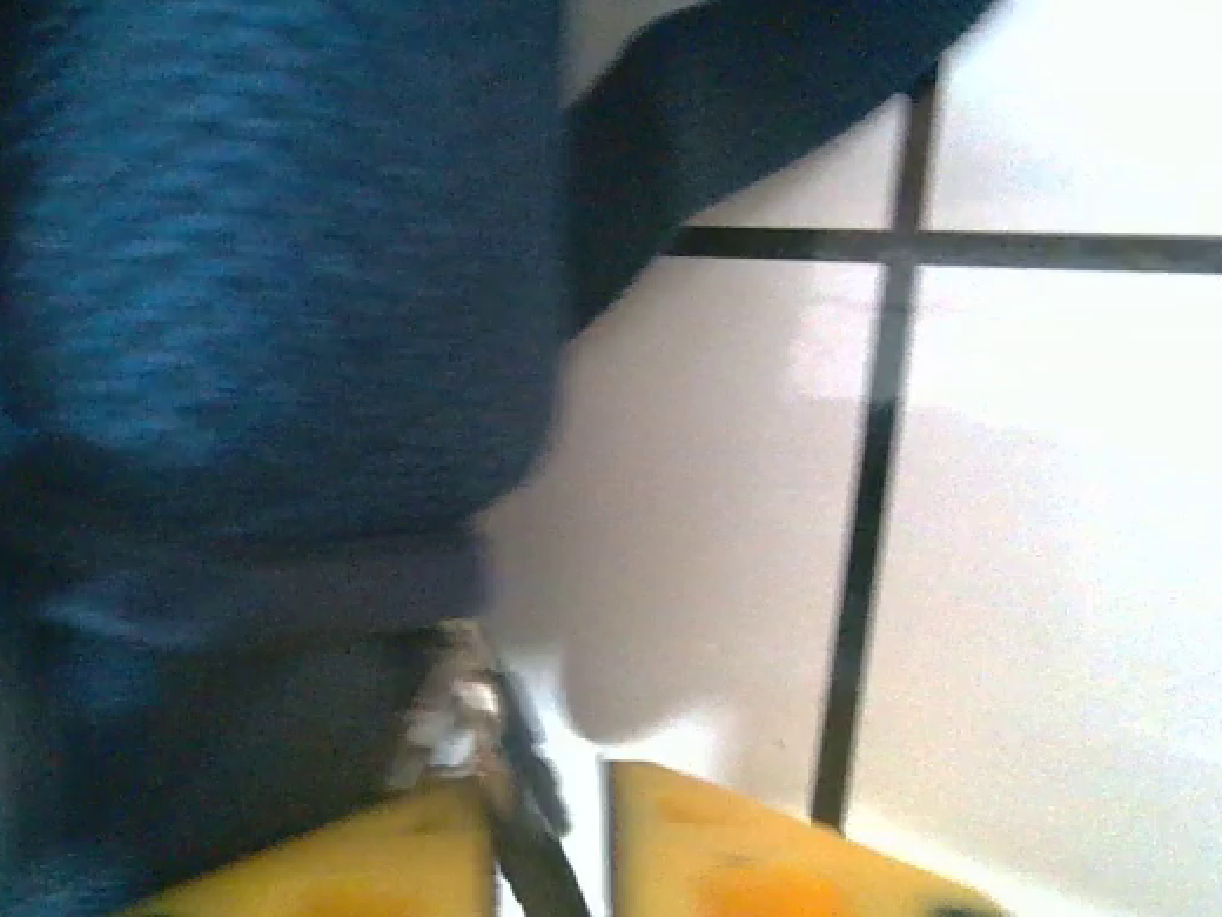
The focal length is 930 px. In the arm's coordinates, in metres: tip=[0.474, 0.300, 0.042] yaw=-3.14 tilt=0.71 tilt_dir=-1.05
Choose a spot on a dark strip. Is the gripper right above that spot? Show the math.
Dark strip: pixel (544, 889)
Spot straight below the gripper: (635, 774)
Offset right in the picture ≈ -0.001 m
Offset up in the picture ≈ -0.007 m
Picture right, in the arm's axes = (cos(yaw), sin(yaw)) = (cos(-3.14), sin(-3.14)) = (-1.000, -0.002)
Picture up, in the arm's axes = (-sin(yaw), cos(yaw)) = (0.002, -1.000)
Move = offset right * picture right + offset up * picture up = -0.001 * (-1.000, -0.002) + (-0.007) * (0.002, -1.000) = (0.001, 0.007) m
New position = tip + move = (0.474, 0.300) + (0.001, 0.007) = (0.475, 0.307) m
Distance to move = sqrt(0.001^2 + 0.007^2) = 0.007 m
Lined up (within 0.02 m)? 0.007 < 0.02, so yes
